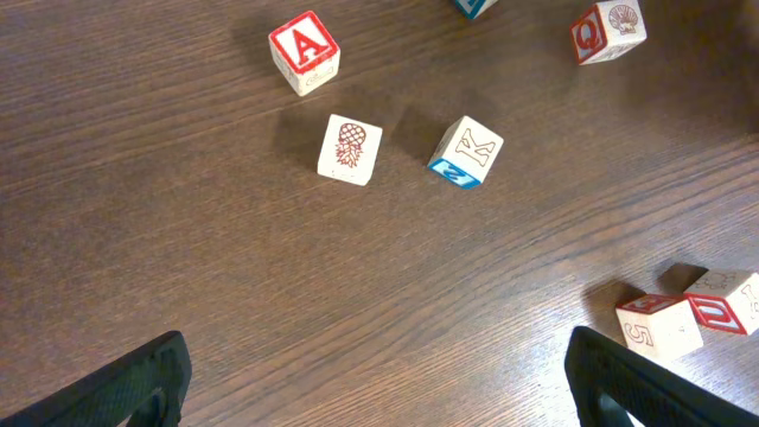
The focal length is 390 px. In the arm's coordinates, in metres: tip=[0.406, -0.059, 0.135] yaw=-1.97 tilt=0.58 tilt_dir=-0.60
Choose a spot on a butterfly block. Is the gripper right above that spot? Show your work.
Butterfly block: pixel (304, 48)
Going straight down, the gripper lands at: (347, 294)
Offset right in the image ≈ -0.029 m
Offset up in the image ≈ 0.141 m
Image right, in the arm's axes = (cos(yaw), sin(yaw)) = (cos(-1.97), sin(-1.97)) = (-0.389, -0.921)
Image up, in the arm's axes = (-sin(yaw), cos(yaw)) = (0.921, -0.389)
Move = offset right · image right + offset up · image up = -0.029 · (-0.389, -0.921) + 0.141 · (0.921, -0.389) = (0.141, -0.028) m
New position = tip + move = (0.406, -0.059) + (0.141, -0.028) = (0.547, -0.087) m
Distance to move = √(0.141² + (-0.028)²) = 0.144 m
Lined up (within 0.02 m)? 0.144 ≥ 0.02, so no
